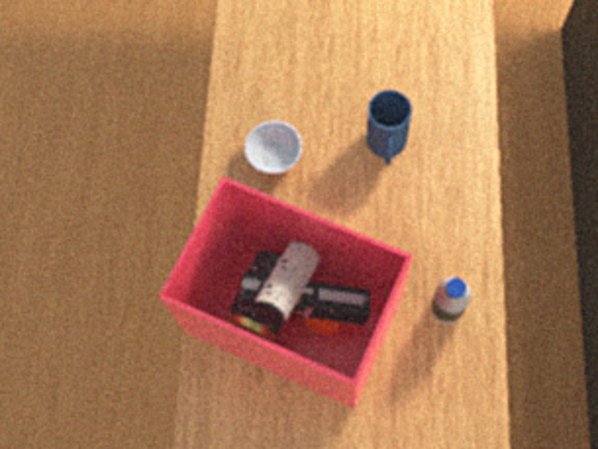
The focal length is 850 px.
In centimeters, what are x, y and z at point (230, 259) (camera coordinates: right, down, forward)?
(-11.5, 5.9, 142.2)

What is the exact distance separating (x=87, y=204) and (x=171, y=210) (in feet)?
0.798

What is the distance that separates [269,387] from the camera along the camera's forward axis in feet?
4.428

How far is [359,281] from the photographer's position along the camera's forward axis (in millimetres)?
1398

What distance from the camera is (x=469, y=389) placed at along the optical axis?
133.3cm

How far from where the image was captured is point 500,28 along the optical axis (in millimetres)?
2541

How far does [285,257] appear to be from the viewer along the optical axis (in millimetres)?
1281

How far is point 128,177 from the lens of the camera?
2433 mm

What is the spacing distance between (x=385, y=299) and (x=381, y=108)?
1.071 ft

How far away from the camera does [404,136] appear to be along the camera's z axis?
1.418 m

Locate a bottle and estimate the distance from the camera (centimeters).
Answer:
(449, 300), 127.9 centimeters

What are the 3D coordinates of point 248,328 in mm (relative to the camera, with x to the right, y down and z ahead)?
(-78, 159, 1298)

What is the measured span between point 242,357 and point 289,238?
207mm

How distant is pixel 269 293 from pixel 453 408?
35.4 centimetres

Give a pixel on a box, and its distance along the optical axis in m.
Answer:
[314, 300], 1.272 m

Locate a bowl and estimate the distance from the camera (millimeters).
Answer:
(273, 148), 1488 millimeters

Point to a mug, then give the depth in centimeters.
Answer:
(389, 114), 147.1 centimeters

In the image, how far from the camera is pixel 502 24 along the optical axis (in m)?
2.546

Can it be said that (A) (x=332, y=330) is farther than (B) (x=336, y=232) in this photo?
Yes
